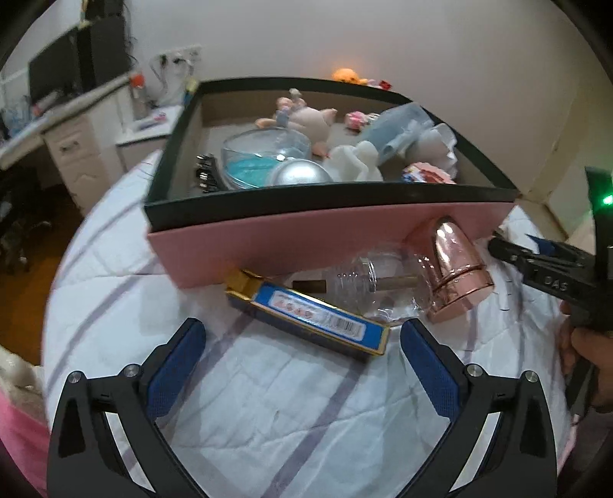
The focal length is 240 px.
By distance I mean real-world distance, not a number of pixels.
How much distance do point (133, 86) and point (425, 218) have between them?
1.375m

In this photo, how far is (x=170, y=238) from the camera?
9.0 centimetres

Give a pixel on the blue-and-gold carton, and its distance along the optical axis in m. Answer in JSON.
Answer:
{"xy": [307, 316], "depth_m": 0.103}

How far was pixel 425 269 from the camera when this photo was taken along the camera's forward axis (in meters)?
0.119

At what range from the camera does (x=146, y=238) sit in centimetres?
8.6

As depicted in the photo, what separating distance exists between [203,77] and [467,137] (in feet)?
6.266

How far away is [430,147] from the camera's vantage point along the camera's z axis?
0.187m

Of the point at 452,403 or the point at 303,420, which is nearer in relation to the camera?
the point at 452,403

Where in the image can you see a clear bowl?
(264,153)

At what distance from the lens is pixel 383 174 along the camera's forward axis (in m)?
0.205

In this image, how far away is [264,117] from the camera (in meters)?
0.259

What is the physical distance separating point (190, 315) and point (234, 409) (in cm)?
5.3

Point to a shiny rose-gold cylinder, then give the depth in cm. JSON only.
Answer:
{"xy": [448, 268], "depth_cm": 10.9}

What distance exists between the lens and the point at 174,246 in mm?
94

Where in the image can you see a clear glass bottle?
[368,282]

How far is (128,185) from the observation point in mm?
168

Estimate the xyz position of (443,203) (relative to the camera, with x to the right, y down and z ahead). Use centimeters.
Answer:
(8.5, -2.9, 12.0)

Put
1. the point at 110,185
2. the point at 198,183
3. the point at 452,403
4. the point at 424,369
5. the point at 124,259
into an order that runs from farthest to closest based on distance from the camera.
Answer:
1. the point at 110,185
2. the point at 198,183
3. the point at 124,259
4. the point at 424,369
5. the point at 452,403

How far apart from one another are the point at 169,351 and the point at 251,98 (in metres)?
0.279

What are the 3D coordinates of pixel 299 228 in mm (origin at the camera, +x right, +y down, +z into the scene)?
(0, -11, 106)

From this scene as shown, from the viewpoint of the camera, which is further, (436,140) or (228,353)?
(436,140)
